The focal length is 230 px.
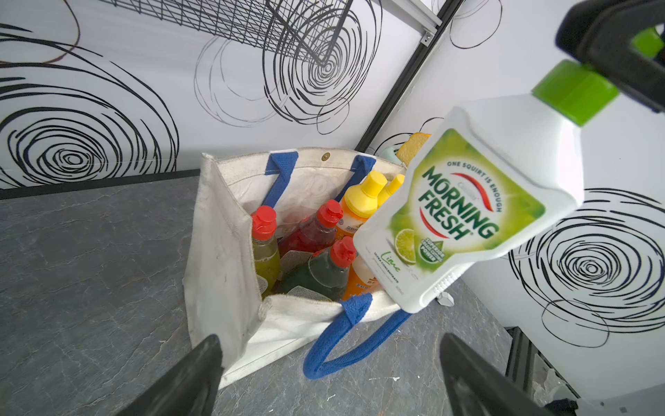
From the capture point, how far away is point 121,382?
264mm

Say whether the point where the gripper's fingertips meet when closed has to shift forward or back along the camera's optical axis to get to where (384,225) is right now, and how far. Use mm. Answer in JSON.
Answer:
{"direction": "forward", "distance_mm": 103}

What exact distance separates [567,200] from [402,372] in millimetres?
422

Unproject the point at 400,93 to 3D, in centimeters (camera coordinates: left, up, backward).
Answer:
(-22.8, 35.8, -75.5)

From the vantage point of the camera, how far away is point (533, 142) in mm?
124

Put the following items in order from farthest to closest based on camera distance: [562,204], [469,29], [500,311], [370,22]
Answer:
1. [500,311]
2. [469,29]
3. [370,22]
4. [562,204]

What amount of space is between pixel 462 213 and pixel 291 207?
250mm

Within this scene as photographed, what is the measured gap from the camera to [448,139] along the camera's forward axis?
0.153 m

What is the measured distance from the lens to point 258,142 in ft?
1.922

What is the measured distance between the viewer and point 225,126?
1.643 feet

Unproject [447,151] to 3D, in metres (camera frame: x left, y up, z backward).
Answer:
(-0.078, 0.037, -0.155)

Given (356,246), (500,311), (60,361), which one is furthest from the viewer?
(500,311)

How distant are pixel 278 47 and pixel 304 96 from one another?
0.432ft

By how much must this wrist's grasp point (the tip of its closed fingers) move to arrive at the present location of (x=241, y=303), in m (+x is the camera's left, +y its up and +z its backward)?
(0.070, -0.019, -0.090)

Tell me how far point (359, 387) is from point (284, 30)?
23.69 inches

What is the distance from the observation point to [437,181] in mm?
162

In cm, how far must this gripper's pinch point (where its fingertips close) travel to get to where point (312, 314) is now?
8.9

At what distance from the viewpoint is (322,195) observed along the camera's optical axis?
0.377m

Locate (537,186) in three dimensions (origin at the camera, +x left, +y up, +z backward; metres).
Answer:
(-0.112, 0.012, -0.125)

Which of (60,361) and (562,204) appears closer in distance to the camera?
(562,204)

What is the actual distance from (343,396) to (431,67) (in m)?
0.801

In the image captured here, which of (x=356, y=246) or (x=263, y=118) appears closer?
(x=356, y=246)

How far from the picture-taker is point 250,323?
157 millimetres

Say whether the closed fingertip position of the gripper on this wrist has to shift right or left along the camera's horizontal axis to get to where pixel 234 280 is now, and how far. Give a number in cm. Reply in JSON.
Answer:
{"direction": "left", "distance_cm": 8.4}

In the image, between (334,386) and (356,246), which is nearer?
(356,246)

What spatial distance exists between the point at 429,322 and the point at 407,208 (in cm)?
46.2

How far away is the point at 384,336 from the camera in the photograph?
0.779 feet
